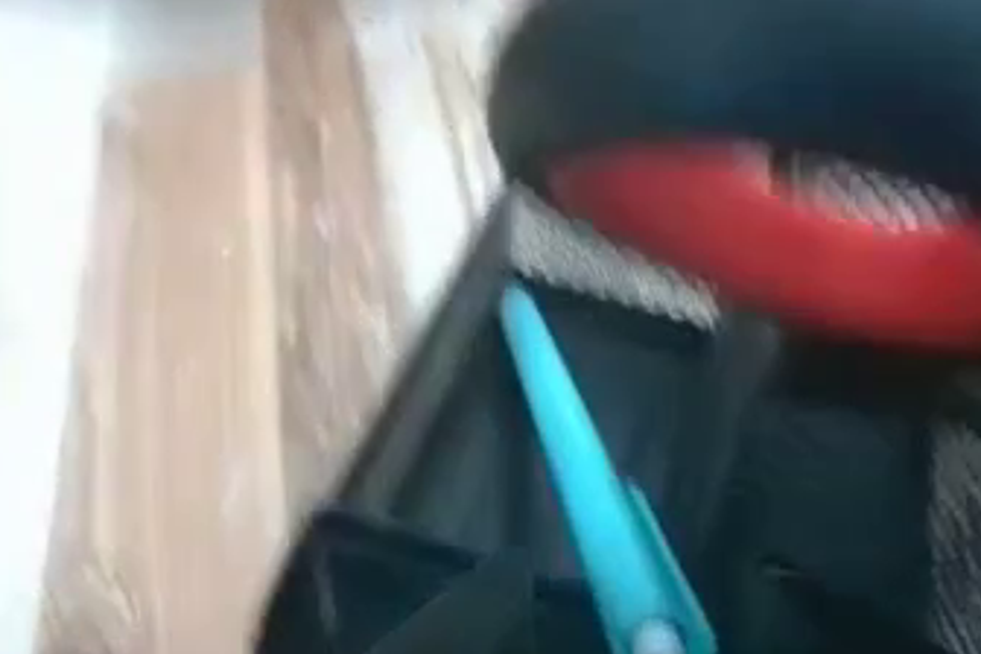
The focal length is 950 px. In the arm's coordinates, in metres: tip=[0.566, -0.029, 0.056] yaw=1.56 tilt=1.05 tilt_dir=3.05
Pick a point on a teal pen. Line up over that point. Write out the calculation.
Teal pen: pixel (591, 489)
Spot straight below the gripper: (643, 582)
Offset right in the image ~ -0.002 m
Offset up in the image ~ 0.024 m
Image right, in the arm's axes = (cos(yaw), sin(yaw)) = (cos(1.56), sin(1.56)) = (0.011, 1.000)
Image up, in the arm's axes = (-sin(yaw), cos(yaw)) = (-1.000, 0.011)
Move = offset right * image right + offset up * image up = -0.002 * (0.011, 1.000) + 0.024 * (-1.000, 0.011) = (-0.024, -0.002) m
New position = tip + move = (0.566, -0.029) + (-0.024, -0.002) = (0.542, -0.031) m
Distance to move = sqrt((-0.024)**2 + (-0.002)**2) = 0.024 m
Lined up to begin with (within 0.02 m)? 0.024 >= 0.02, so no
